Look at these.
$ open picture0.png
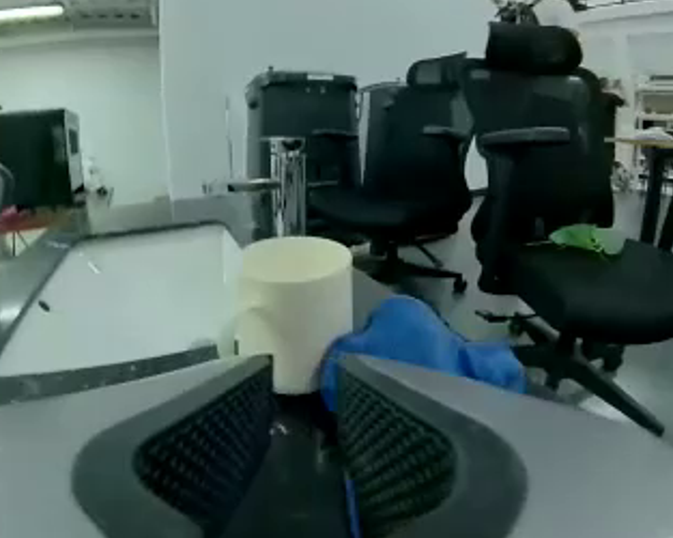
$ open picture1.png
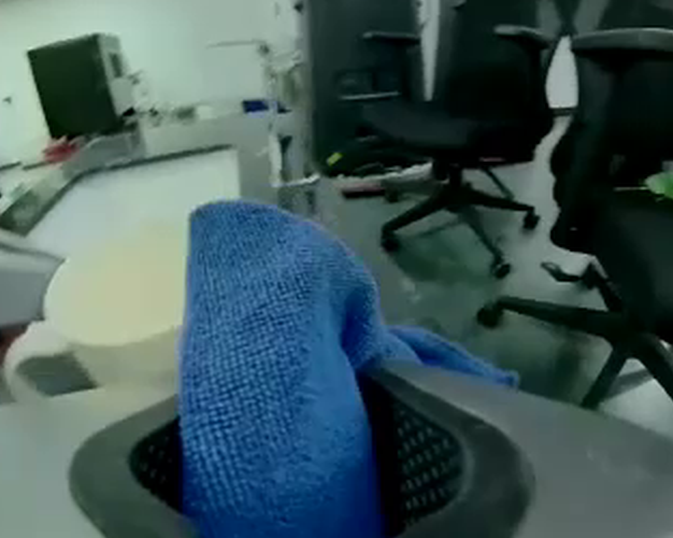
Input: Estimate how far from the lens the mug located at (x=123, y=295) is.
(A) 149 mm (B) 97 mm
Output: B
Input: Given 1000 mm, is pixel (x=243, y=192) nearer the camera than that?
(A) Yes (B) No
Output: A
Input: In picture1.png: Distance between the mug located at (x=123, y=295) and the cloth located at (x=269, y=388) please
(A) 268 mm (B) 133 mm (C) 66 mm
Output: C
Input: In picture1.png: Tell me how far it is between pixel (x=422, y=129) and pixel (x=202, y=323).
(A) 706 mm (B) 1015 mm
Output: B
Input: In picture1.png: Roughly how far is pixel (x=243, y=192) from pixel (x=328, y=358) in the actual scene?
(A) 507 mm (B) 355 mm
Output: B
